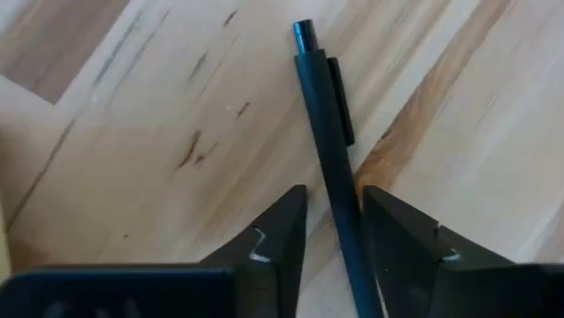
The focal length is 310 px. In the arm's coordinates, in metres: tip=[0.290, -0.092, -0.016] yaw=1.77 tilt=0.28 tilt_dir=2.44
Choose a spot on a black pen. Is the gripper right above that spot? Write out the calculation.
Black pen: pixel (327, 145)
Going straight down, the gripper lands at: (338, 201)
Gap right in the picture ≈ -0.005 m
Gap up in the picture ≈ 0.021 m
Picture right, in the arm's axes = (cos(yaw), sin(yaw)) = (cos(1.77), sin(1.77)) = (-0.198, 0.980)
Picture up, in the arm's axes = (-sin(yaw), cos(yaw)) = (-0.980, -0.198)
Move = gap right × picture right + gap up × picture up = -0.005 × (-0.198, 0.980) + 0.021 × (-0.980, -0.198) = (-0.020, -0.009) m
Goal = tip + move = (0.290, -0.092) + (-0.020, -0.009) = (0.270, -0.101) m
Distance to move = √((-0.020)² + (-0.009)²) = 0.022 m
Lined up (within 0.02 m)? 0.022 ≥ 0.02, so no
